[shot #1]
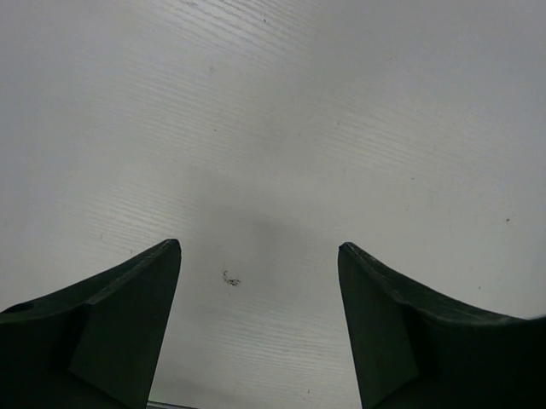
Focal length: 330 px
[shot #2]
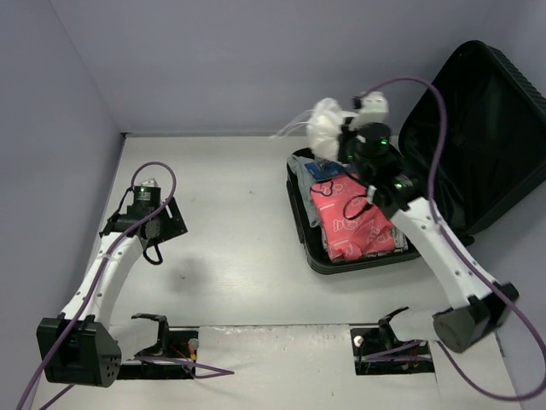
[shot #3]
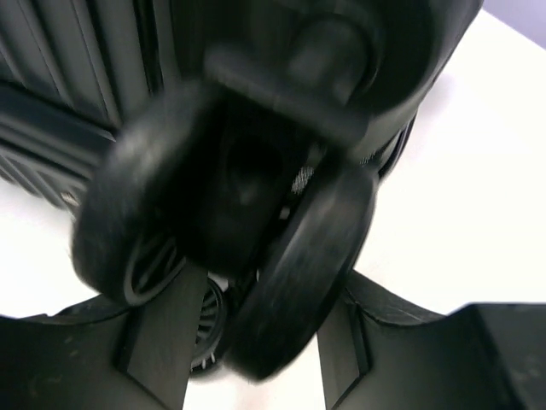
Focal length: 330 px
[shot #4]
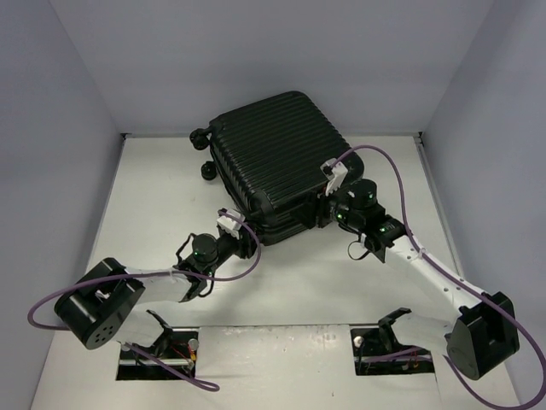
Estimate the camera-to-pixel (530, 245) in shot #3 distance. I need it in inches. 11.8 in
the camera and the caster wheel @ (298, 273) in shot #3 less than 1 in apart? no
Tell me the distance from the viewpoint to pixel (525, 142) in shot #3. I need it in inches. 15.0 in
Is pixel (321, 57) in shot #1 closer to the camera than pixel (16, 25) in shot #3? no
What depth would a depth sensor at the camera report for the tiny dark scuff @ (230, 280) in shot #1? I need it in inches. 10.8 in
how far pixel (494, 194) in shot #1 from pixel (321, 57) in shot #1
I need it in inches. 7.5 in
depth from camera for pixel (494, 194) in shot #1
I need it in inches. 11.2 in
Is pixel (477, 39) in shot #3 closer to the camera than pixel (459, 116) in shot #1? no
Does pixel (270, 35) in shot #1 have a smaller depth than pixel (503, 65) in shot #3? yes
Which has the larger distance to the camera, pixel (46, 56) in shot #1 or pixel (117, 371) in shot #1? pixel (46, 56) in shot #1
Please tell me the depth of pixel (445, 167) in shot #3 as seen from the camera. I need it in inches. 13.3 in
